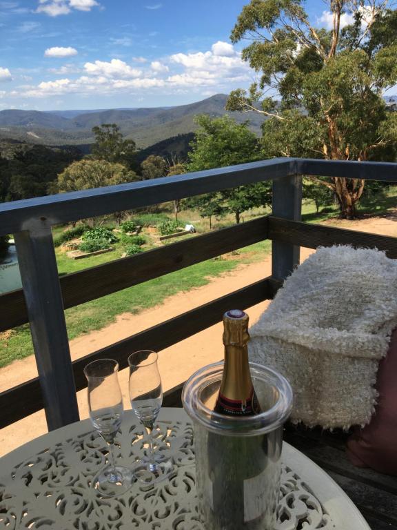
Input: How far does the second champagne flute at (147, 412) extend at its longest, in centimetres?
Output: Approx. 22.2 centimetres.
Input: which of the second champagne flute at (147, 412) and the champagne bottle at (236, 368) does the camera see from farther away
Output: The second champagne flute.
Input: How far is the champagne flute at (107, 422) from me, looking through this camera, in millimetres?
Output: Approx. 1098 millimetres.
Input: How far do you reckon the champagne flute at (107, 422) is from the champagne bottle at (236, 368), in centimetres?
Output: Approx. 26.4 centimetres.
